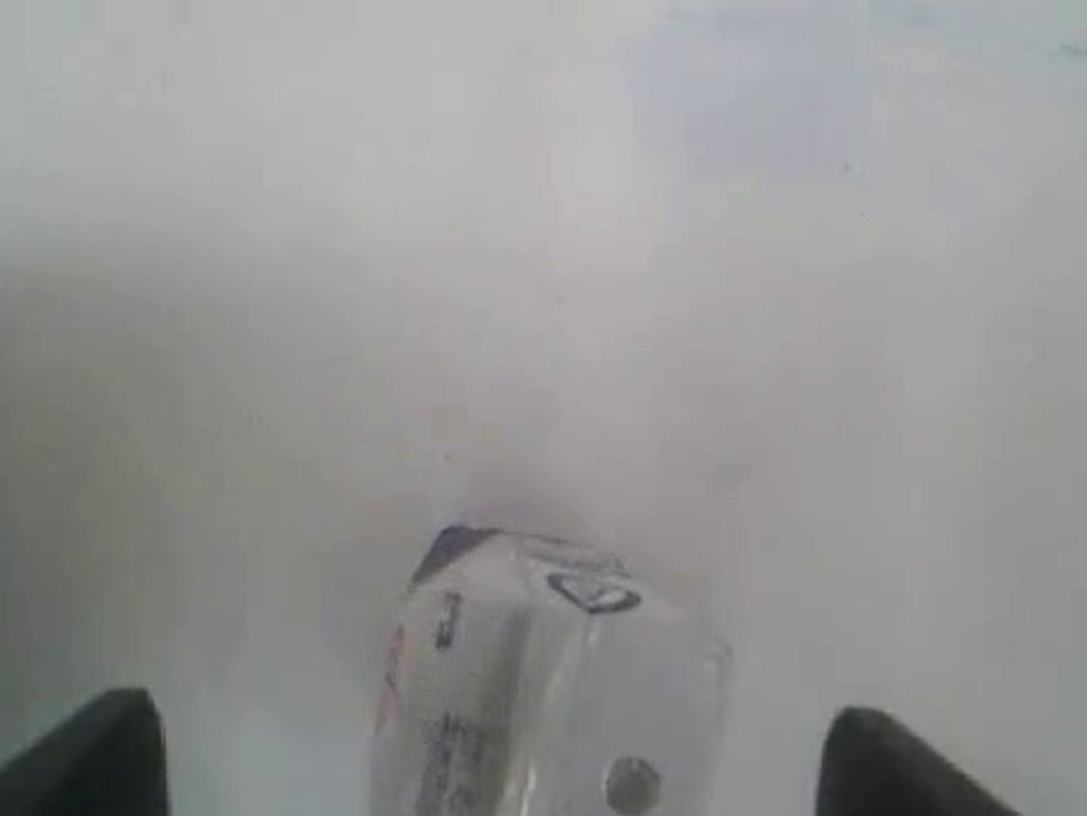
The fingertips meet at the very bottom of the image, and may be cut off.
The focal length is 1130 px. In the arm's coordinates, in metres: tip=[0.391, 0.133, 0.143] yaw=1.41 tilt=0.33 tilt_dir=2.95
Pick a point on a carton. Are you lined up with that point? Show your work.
Carton: pixel (549, 738)
Spot straight below the gripper: (490, 738)
Error right in the image ~ 0.007 m
Error up in the image ~ 0.000 m
Image right, in the arm's axes = (cos(yaw), sin(yaw)) = (cos(1.41), sin(1.41)) = (0.160, 0.987)
Image up, in the arm's axes = (-sin(yaw), cos(yaw)) = (-0.987, 0.160)
Move = error right * image right + error up * image up = 0.007 * (0.160, 0.987) + 0.000 * (-0.987, 0.160) = (0.001, 0.007) m
Goal = tip + move = (0.391, 0.133) + (0.001, 0.007) = (0.392, 0.140) m
Length of the move = sqrt(0.001**2 + 0.007**2) = 0.007 m
Lined up (within 0.02 m)? 0.007 < 0.02, so yes
